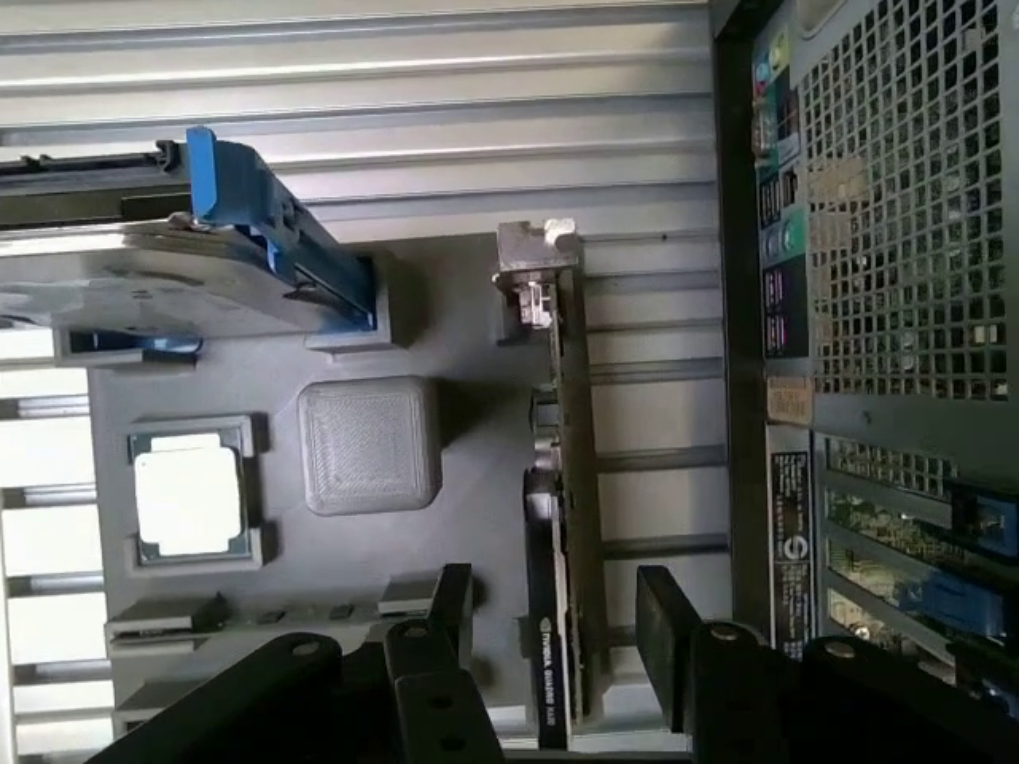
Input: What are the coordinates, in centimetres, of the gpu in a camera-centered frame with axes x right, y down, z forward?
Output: 1.2, 6.9, 20.0
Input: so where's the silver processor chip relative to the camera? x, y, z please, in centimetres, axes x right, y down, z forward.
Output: -13.0, 4.3, 25.5
